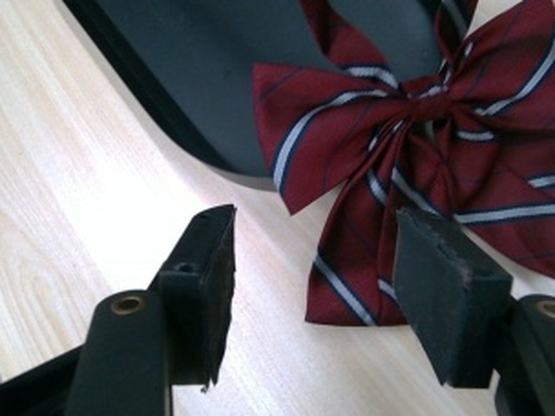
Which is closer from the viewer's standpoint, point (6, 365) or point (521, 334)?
point (521, 334)

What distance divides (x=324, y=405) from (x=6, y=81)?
0.27 metres

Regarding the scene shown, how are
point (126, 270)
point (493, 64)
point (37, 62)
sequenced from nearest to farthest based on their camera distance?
point (493, 64) < point (126, 270) < point (37, 62)

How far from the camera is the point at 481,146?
0.16 metres

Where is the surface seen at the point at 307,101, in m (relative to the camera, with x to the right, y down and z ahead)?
(0.012, -0.041, 0.153)

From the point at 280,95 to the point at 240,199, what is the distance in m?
0.07

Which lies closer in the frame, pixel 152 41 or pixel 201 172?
pixel 201 172

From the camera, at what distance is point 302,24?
0.21 metres

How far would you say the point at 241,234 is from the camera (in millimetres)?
201

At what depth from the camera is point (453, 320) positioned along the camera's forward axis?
7.2cm

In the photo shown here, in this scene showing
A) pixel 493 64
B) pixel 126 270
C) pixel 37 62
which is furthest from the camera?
pixel 37 62

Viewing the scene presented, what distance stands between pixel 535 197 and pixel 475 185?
2.8 centimetres

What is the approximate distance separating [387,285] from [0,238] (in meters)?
0.22

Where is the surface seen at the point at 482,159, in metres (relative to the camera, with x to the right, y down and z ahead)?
(0.082, -0.019, 0.158)

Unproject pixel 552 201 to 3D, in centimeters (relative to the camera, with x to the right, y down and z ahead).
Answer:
(11.4, -0.3, 16.4)

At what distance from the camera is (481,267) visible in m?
0.07

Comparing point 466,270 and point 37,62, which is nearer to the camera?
point 466,270

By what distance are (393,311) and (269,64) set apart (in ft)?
0.37

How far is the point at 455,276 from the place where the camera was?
0.07 meters

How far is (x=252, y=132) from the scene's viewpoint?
209mm

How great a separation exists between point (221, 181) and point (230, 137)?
0.02 metres

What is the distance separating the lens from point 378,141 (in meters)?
0.15

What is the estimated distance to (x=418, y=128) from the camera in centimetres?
15.7
